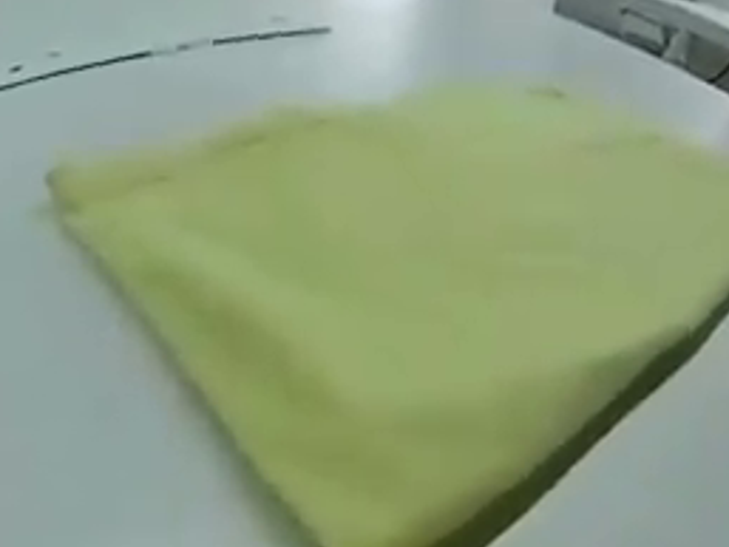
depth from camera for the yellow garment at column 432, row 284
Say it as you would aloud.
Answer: two hundred six millimetres
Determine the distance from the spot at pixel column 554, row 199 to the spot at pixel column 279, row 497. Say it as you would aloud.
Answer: two hundred millimetres
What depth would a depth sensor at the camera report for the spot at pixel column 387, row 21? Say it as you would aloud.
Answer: five hundred fifty millimetres
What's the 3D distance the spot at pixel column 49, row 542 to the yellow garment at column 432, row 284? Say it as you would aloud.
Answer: one hundred forty-five millimetres
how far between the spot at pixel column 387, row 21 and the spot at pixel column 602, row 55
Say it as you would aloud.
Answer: two hundred fifty millimetres
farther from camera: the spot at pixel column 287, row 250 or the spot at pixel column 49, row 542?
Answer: the spot at pixel column 287, row 250
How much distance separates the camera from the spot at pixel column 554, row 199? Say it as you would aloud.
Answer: two hundred seventy-five millimetres
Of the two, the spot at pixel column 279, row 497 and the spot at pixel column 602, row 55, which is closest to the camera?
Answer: the spot at pixel column 279, row 497
